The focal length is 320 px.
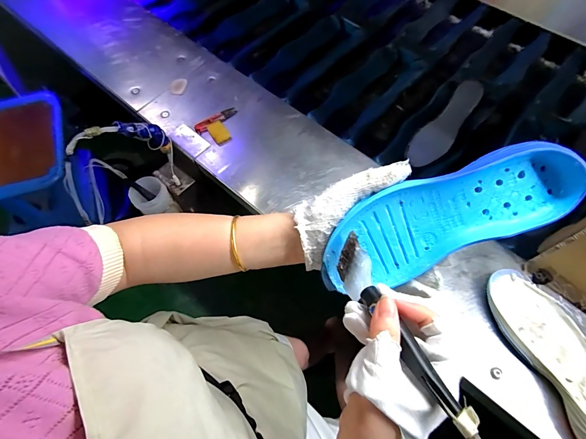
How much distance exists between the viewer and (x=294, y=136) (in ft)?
2.254

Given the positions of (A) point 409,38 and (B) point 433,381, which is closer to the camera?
(B) point 433,381

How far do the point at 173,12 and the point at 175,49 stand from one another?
243 millimetres

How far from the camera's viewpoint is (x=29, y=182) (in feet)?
2.984

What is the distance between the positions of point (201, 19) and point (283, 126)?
56.2 centimetres

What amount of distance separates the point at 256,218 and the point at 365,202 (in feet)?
0.380

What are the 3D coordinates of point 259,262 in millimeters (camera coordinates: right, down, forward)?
(-36, 46, 346)

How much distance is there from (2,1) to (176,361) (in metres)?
1.360

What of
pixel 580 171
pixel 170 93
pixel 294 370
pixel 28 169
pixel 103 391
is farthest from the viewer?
pixel 28 169

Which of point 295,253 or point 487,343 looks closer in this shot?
point 295,253

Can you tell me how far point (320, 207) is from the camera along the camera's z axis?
0.315m

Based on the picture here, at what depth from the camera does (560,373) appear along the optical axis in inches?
18.67

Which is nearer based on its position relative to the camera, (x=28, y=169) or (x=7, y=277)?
(x=7, y=277)

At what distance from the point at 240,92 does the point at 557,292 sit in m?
0.729

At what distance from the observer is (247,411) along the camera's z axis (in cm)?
35.4

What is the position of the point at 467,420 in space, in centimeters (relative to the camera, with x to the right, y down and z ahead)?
(10.6, 12.2, 19.5)

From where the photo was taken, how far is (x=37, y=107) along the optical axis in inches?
40.09

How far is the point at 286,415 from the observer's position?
0.384 meters

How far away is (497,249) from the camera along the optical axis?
0.575m

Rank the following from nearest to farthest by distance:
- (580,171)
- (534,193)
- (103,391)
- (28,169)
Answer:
1. (103,391)
2. (580,171)
3. (534,193)
4. (28,169)

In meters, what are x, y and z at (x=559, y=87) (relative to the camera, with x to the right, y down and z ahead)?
(0.719, -0.358, 0.870)

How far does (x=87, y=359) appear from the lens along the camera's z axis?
21.3 centimetres

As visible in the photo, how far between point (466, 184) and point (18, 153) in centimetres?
119.1
